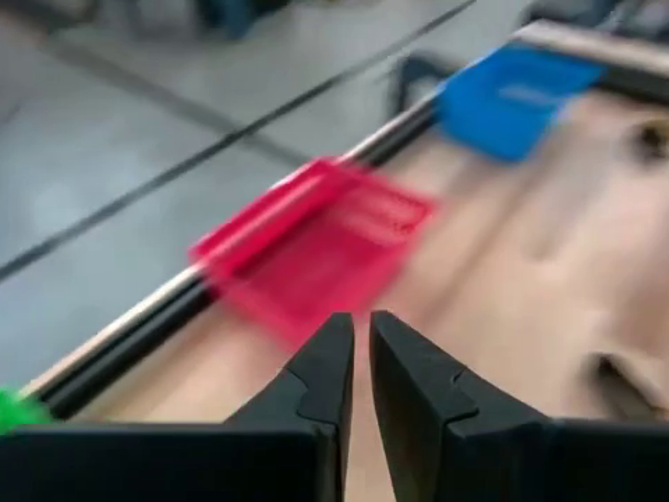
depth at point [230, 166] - 1.96 meters
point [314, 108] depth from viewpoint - 2.33 meters
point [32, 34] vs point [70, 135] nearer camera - point [70, 135]
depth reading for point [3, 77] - 2.64 meters
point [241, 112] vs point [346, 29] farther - point [346, 29]
